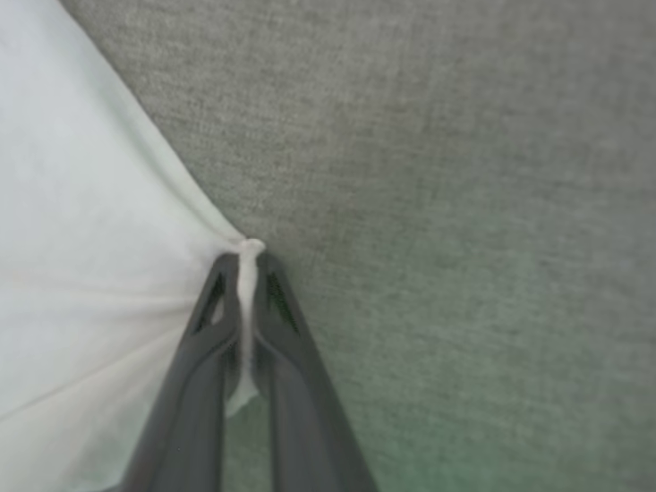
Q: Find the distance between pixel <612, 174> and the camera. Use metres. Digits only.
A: 0.092
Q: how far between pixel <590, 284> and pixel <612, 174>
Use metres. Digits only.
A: 0.021
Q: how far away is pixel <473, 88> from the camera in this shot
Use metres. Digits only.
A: 0.089
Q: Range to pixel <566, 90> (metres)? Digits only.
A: 0.091
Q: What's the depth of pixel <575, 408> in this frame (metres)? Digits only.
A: 0.091
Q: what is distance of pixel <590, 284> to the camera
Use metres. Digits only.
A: 0.091
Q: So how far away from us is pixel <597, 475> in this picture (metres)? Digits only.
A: 0.092
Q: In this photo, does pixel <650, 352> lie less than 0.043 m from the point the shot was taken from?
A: No.
